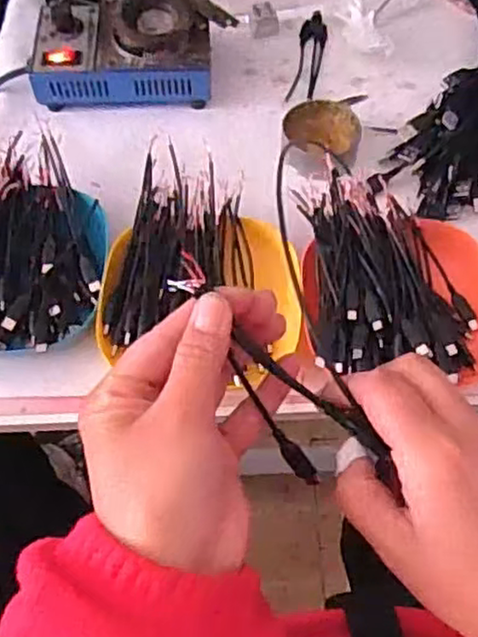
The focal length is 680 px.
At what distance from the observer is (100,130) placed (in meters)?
0.592

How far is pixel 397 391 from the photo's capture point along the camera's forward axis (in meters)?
0.284

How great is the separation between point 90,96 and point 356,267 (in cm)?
28.7

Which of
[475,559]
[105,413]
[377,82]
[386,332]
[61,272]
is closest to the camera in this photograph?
[475,559]

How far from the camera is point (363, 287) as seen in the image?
460mm

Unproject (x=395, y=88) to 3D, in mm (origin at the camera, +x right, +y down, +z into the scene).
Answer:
(140, -204, 609)

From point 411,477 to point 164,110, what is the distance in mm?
442

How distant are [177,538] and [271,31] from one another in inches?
20.76

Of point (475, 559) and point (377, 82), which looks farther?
point (377, 82)

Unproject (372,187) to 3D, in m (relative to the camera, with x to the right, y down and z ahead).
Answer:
(0.102, -0.099, 0.518)

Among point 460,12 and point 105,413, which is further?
point 460,12

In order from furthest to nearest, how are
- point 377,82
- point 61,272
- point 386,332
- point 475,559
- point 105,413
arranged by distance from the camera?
point 377,82 → point 61,272 → point 386,332 → point 105,413 → point 475,559

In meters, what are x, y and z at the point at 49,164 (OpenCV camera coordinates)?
(-0.144, -0.117, 0.528)

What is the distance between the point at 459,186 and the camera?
0.532 m

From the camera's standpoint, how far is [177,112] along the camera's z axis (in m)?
0.608

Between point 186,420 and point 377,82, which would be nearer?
point 186,420

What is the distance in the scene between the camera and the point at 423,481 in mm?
263

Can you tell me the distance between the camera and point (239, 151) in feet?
1.907

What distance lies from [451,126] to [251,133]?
0.544 feet

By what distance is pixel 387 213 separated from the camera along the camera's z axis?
493mm

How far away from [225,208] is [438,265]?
16.0cm

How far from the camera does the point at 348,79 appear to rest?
62.2cm

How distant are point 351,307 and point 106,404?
21.6 centimetres
